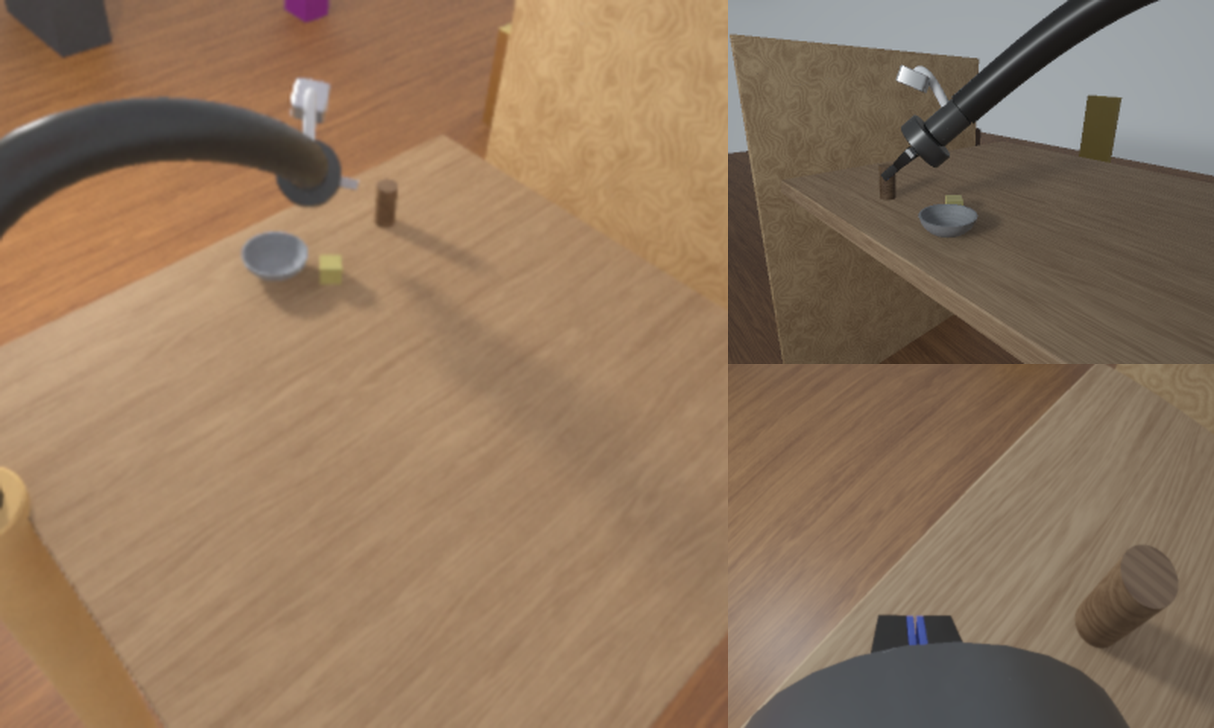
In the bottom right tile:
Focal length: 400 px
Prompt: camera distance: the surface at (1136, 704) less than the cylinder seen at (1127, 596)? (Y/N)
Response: N

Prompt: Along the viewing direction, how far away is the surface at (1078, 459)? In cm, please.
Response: Approximately 27.5 centimeters.

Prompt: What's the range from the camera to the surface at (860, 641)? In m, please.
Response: 0.200 meters or so.

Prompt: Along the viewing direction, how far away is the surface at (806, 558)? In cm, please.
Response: It's 109.8 centimeters away.

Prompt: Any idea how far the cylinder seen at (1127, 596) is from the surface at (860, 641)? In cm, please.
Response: ~13.4 centimeters

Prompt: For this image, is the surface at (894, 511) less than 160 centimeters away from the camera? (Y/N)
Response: Y

